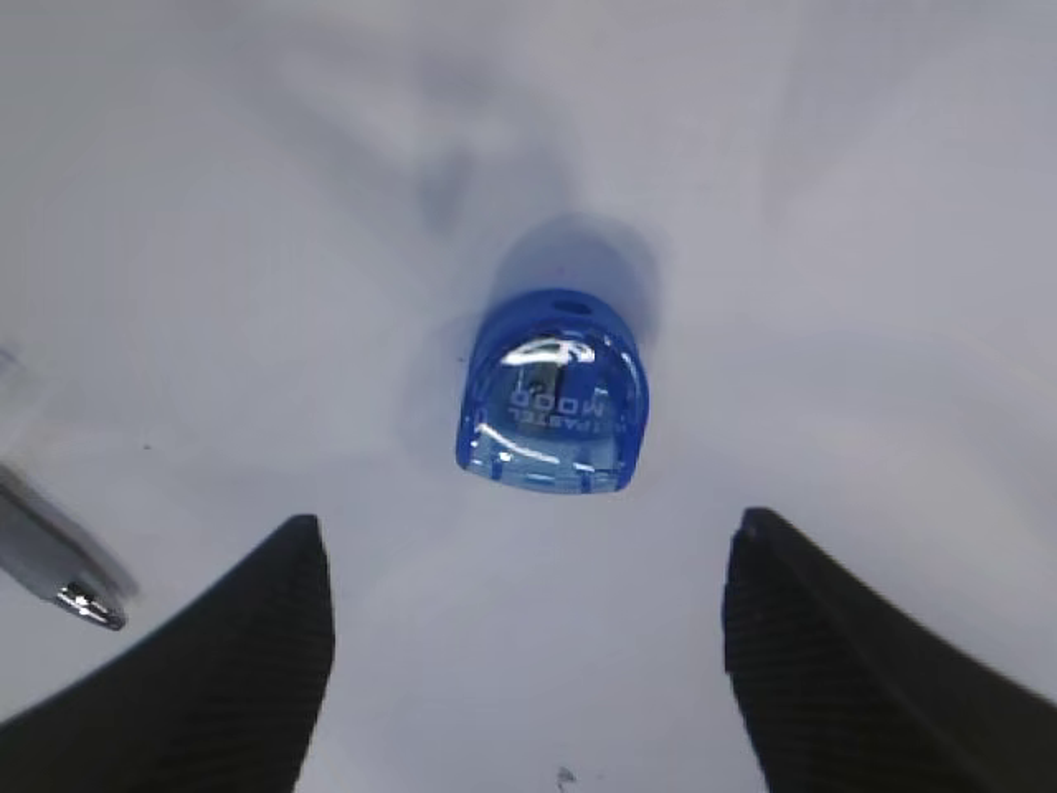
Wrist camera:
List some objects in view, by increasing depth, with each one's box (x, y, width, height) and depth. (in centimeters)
blue plastic container: [456, 289, 193, 205], 15.4 cm
silver metal pen: [0, 482, 126, 149], 17.9 cm

